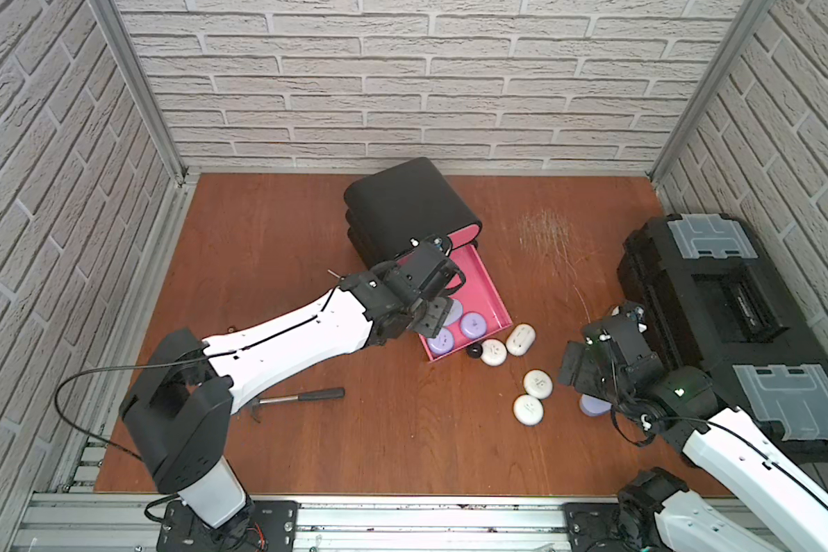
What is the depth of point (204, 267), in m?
1.06
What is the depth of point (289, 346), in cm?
50.2
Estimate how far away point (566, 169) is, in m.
1.27
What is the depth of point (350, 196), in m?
0.97
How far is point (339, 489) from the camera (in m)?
0.80
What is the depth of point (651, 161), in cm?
124.3
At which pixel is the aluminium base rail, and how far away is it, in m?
(451, 550), 0.745 m
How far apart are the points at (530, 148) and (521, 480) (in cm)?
73.4
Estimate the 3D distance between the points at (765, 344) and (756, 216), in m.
0.28
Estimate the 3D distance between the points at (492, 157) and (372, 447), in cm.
73.4
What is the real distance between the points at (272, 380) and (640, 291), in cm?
70.0
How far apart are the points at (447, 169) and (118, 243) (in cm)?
74.9
